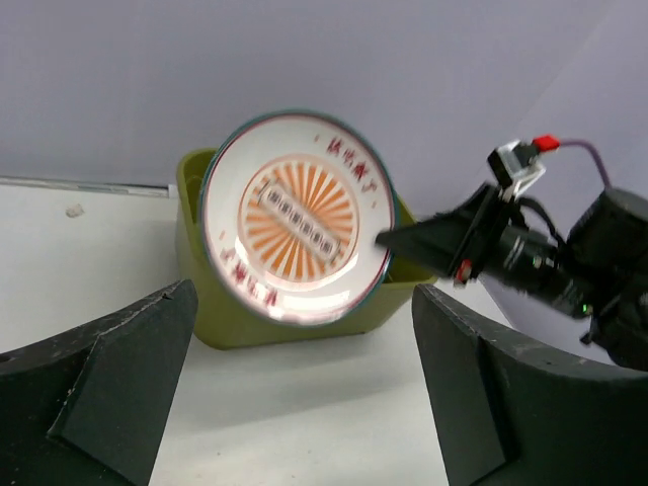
Query: Where does the plate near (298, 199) sit, left or right, with respect to the gripper?
Result: left
Query: After a 30 cm push forward along its pointing axis, is the end effector still shy of the plate?
Result: No
